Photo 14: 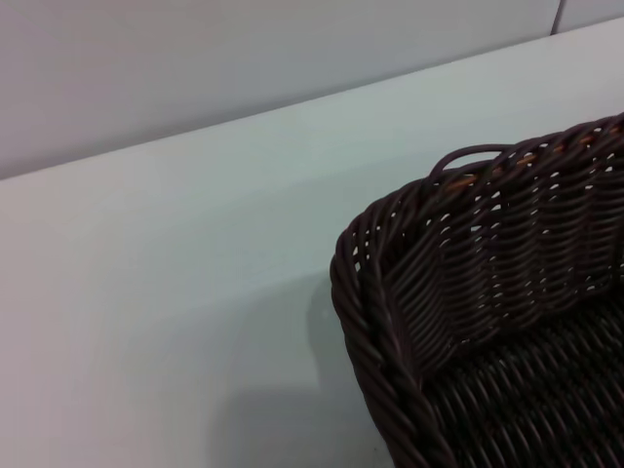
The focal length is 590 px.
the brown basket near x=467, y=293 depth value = 0.329 m
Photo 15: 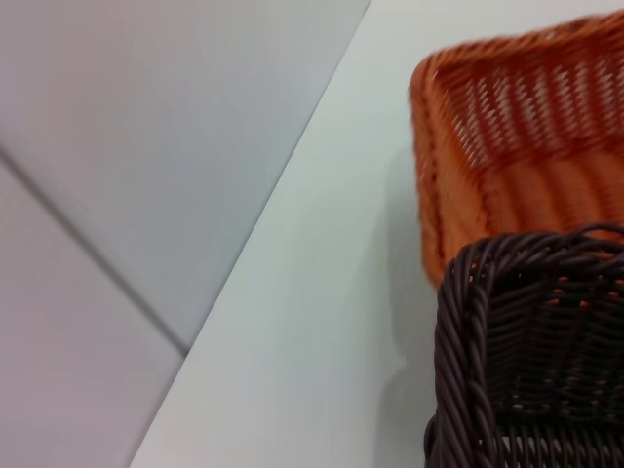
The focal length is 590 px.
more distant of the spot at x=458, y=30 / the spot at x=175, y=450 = the spot at x=458, y=30
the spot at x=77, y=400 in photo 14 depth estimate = 0.349 m
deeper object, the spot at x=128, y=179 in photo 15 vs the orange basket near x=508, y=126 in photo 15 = the orange basket near x=508, y=126 in photo 15
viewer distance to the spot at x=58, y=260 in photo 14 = 0.410 m
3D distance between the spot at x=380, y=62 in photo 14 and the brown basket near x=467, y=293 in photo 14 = 0.236 m
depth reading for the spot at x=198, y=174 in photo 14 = 0.437 m
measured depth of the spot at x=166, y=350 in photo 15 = 0.462 m
